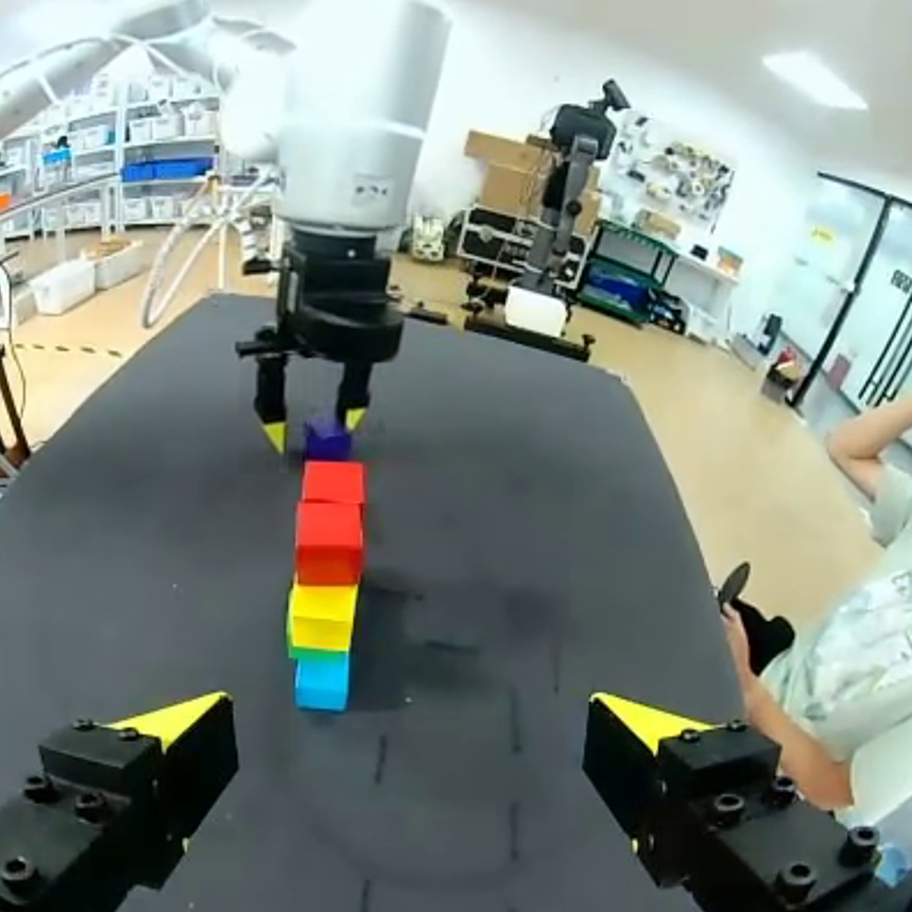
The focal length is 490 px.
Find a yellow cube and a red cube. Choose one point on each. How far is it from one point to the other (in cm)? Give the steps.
Yellow cube: pixel (324, 610), depth ≈ 22.7 cm
Red cube: pixel (329, 529), depth ≈ 22.2 cm
Gap across the image ≈ 3.9 cm
Depth gap = 22.7 − 22.2 = 0.5 cm
Distance = √(gap across the image² + depth gap²) = √(3.9² + 0.5²) = 3.9 cm
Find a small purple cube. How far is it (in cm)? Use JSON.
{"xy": [329, 442], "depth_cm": 41.6}
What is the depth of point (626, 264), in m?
3.18
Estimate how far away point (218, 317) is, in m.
0.59
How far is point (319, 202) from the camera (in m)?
0.25
